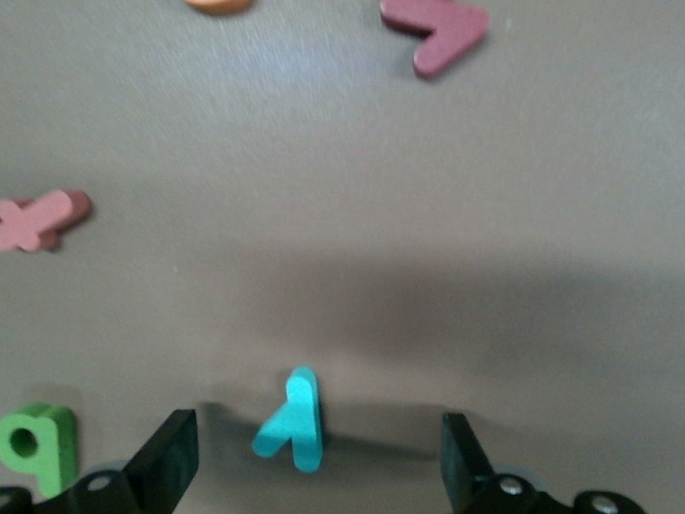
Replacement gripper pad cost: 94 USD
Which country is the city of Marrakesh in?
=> Morocco
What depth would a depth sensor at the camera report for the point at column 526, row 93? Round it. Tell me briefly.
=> I'd estimate 13 centimetres.
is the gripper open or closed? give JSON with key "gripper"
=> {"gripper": "open"}
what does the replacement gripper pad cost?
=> 94 USD
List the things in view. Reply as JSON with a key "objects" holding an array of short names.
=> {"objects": ["blue letter", "green letter", "pink letter", "dark pink letter or number piece", "orange piece", "black gripper fingers"]}
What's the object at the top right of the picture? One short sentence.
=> It's a dark pink piece with a bent shape, like a letter or number.
